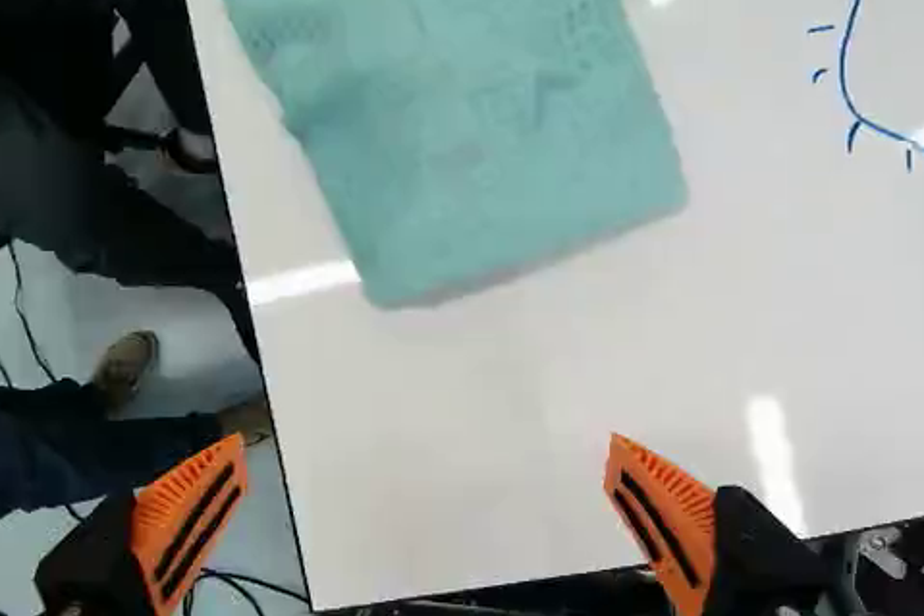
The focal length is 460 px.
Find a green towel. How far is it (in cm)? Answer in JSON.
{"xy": [429, 18], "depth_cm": 21.3}
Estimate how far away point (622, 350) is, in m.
0.209
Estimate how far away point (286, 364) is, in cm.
23.7
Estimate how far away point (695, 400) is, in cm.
20.2
